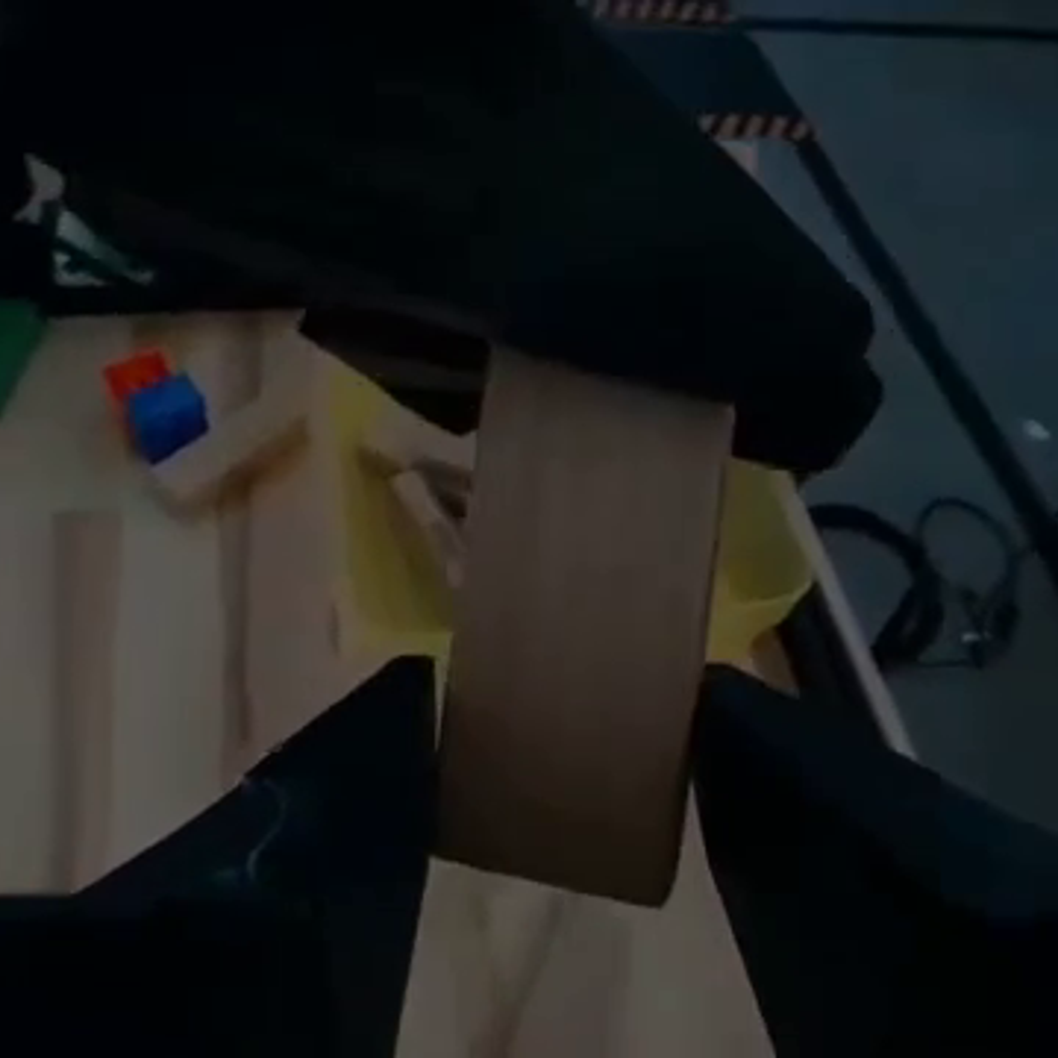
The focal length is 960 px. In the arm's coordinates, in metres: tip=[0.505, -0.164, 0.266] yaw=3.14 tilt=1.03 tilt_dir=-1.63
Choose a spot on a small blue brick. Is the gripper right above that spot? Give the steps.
Small blue brick: pixel (166, 409)
Going straight down, the gripper lands at: (571, 695)
Offset right in the picture ≈ -0.134 m
Offset up in the picture ≈ 0.265 m
Picture right, in the arm's axes = (cos(yaw), sin(yaw)) = (cos(3.14), sin(3.14)) = (-1.000, 0.002)
Picture up, in the arm's axes = (-sin(yaw), cos(yaw)) = (-0.002, -1.000)
Move = offset right × picture right + offset up × picture up = -0.134 × (-1.000, 0.002) + 0.265 × (-0.002, -1.000) = (0.133, -0.265) m
Goal = tip + move = (0.505, -0.164) + (0.133, -0.265) = (0.638, -0.429) m
Length of the move = √(0.133² + (-0.265)²) = 0.297 m
Lined up (within 0.02 m)? 0.297 ≥ 0.02, so no
